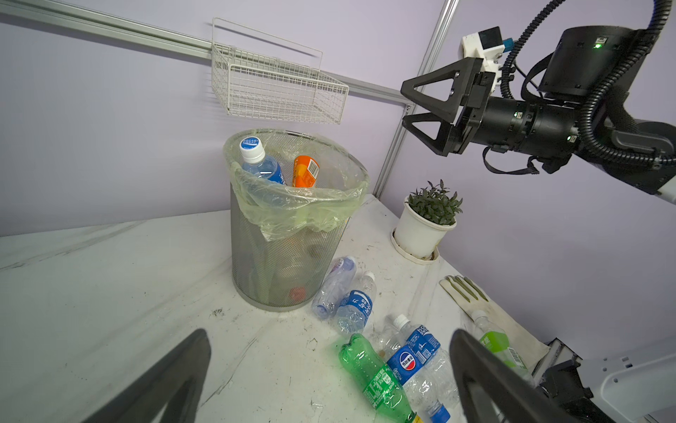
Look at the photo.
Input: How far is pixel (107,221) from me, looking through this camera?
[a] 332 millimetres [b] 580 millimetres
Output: b
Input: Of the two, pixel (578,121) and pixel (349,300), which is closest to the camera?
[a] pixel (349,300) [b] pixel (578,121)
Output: b
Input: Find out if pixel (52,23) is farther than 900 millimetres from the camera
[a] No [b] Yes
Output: a
